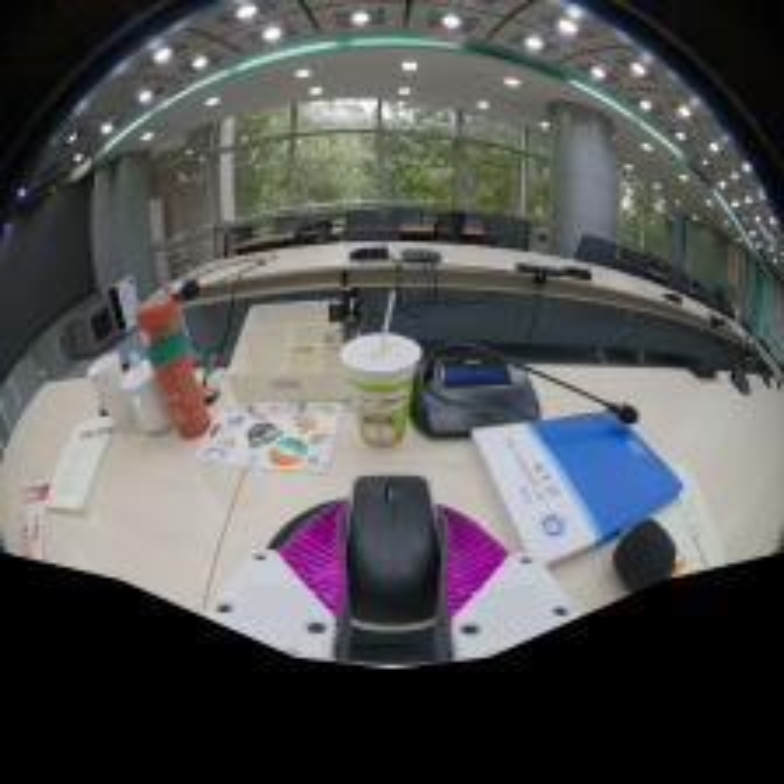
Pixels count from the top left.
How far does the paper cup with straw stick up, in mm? 141 mm.
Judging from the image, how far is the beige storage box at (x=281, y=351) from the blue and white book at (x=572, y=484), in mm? 483 mm.
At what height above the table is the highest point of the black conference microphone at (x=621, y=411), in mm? 63 mm.
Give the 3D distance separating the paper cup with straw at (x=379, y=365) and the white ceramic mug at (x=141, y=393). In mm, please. 377 mm.
